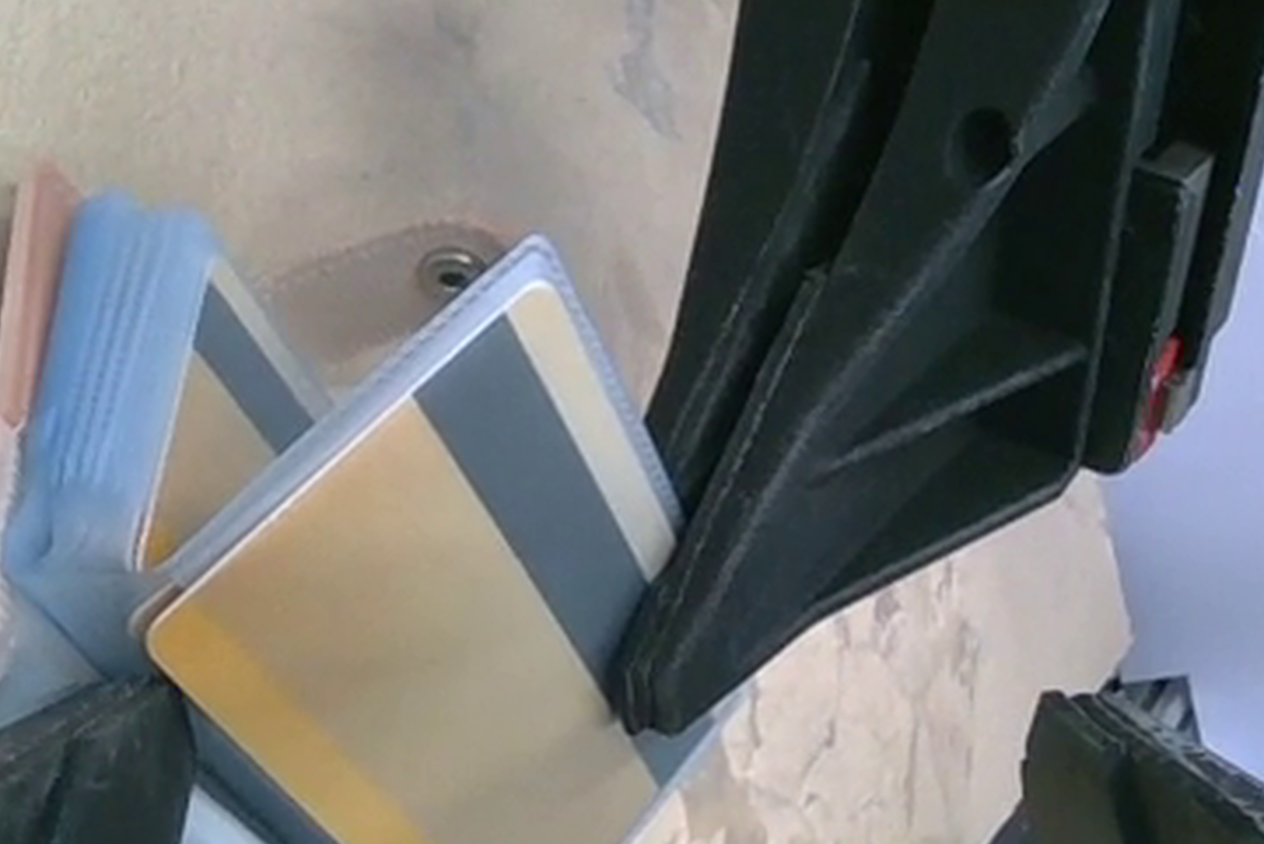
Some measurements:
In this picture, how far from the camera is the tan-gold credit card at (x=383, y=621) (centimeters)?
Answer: approximately 15.8 cm
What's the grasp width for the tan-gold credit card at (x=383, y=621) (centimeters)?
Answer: approximately 6.0 cm
